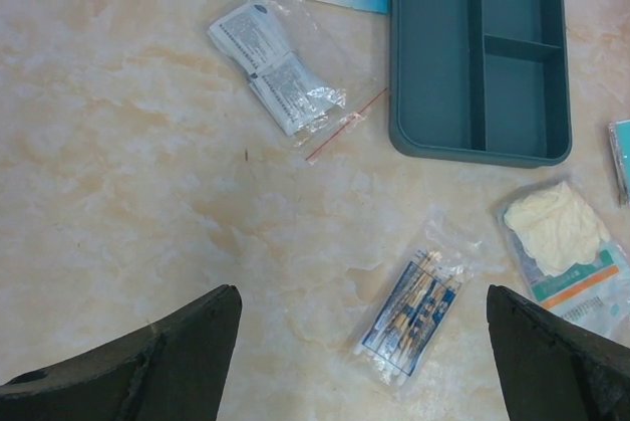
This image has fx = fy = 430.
Q: From the camera's view, to sweep the glove packet at (567, 246) away from the gripper, do you sweep to the left?
A: No.
Q: If pixel rows were numbered from the bottom of the photo upward, which of the printed sachet at (274, 66) or the cotton swab packet at (410, 313) would sit on a lower-numbered row?
A: The cotton swab packet.
Q: If one arm comes in from the left edge of the photo and another from the right, which arm is farther from the glove packet at (567, 246), left or right?
A: Left.
Q: With a gradient filter shading the upper part of the frame, which of the cotton swab packet at (410, 313) or the printed sachet at (274, 66) receives heavier shading?
A: The printed sachet.
Q: If the printed sachet at (274, 66) is going to bump into the cotton swab packet at (410, 313) by moving sideways, it has to move which way in the picture, left or right?
A: Right.
Q: If a cursor that belongs on the printed sachet at (274, 66) sat on the cotton swab packet at (410, 313) instead, which way would it be off, left or right?
A: Right.
